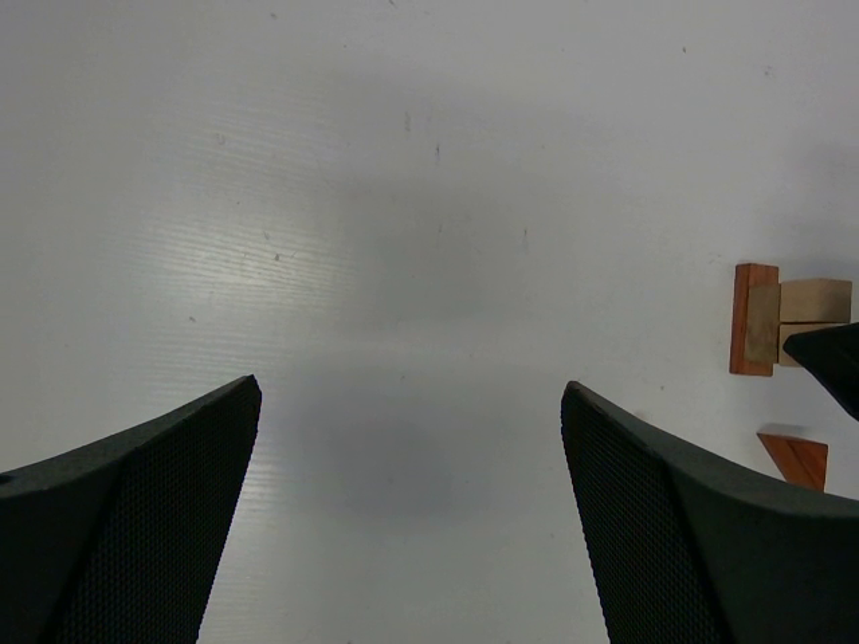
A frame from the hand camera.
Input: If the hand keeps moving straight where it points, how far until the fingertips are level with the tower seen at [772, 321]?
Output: 17.3 centimetres
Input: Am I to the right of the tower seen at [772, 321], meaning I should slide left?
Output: No
